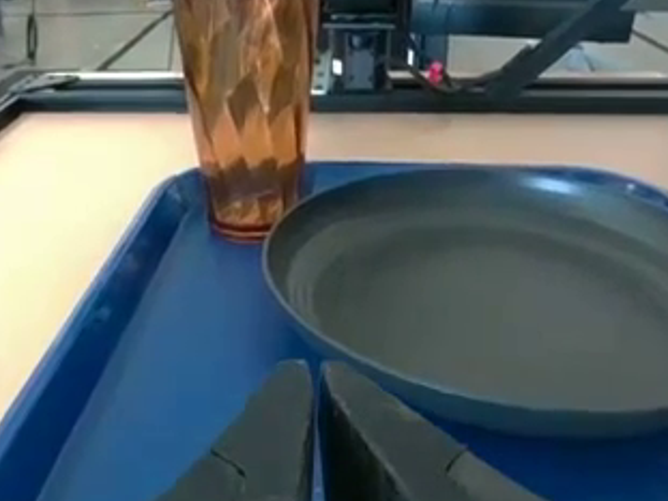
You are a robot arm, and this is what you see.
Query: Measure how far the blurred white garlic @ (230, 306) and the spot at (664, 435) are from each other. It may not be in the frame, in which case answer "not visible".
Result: not visible
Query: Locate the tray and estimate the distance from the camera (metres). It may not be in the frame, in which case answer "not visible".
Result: (95, 411), 0.315 meters
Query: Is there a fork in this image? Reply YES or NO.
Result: NO
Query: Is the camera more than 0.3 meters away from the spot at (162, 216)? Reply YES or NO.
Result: YES
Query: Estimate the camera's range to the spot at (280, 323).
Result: ~0.388 meters
